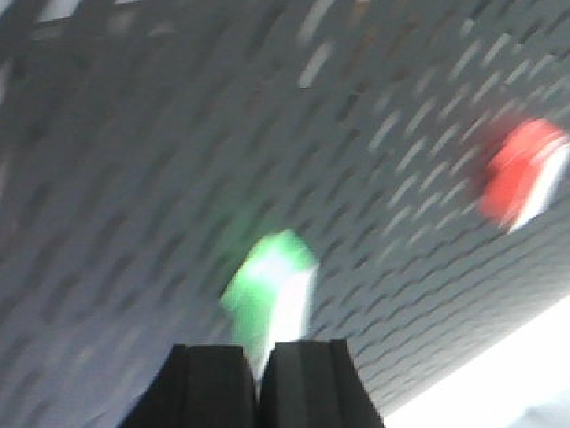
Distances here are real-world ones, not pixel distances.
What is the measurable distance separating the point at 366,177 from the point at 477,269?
0.122 m

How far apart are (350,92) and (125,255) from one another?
85mm

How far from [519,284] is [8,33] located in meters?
0.309

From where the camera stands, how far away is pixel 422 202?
272mm

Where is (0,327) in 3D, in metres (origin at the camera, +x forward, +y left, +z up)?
(0.183, 0.078, -0.031)

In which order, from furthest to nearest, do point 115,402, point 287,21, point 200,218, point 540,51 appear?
point 540,51 > point 115,402 > point 200,218 > point 287,21

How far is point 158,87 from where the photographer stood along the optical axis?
16.8 centimetres

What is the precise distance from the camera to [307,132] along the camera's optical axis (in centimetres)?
21.0

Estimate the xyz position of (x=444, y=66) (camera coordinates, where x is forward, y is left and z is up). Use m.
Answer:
(0.231, -0.054, 0.050)

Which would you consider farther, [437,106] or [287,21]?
[437,106]

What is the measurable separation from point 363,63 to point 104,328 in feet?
0.372

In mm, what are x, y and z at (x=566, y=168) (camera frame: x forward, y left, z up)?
(329, -134, 22)

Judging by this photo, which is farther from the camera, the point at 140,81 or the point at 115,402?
the point at 115,402

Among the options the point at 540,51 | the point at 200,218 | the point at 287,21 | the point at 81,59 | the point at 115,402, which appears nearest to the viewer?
the point at 81,59

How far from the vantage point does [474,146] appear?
0.270 m

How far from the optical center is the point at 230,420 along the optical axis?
88 millimetres

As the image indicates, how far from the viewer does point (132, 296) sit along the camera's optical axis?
0.675ft

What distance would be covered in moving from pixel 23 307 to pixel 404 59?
13.7cm

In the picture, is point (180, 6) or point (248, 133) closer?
point (180, 6)

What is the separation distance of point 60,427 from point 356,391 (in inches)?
6.22

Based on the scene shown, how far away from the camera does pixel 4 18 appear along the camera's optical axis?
14.0 cm

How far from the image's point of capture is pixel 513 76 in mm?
258

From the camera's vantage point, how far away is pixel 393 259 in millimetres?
284
